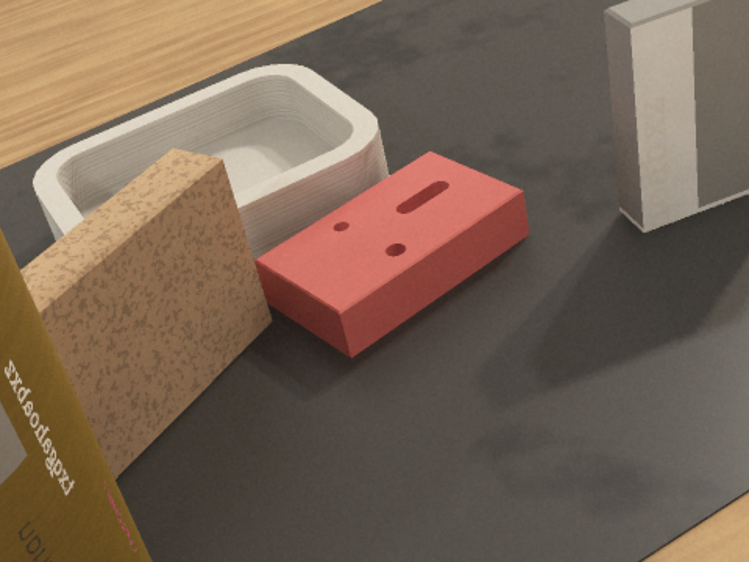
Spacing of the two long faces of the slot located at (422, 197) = 0.2 inches
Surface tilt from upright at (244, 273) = 0°
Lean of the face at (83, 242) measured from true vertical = 90°
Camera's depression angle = 36°
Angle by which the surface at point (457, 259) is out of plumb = 0°
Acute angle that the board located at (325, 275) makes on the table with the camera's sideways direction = 40°
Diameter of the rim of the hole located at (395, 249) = 0.2 inches
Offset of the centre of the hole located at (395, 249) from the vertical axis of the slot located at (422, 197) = 0.9 inches
